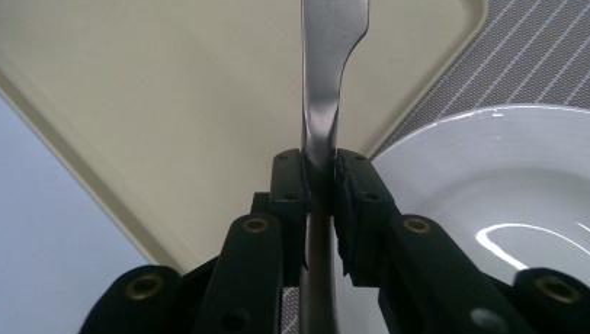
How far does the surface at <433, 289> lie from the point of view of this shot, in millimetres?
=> 51
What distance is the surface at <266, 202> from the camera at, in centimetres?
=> 8.6
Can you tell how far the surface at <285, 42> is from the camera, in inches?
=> 8.6
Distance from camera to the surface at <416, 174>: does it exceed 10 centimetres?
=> Yes
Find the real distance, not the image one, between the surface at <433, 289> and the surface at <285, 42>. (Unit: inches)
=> 7.9
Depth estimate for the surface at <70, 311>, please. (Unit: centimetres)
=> 18.9
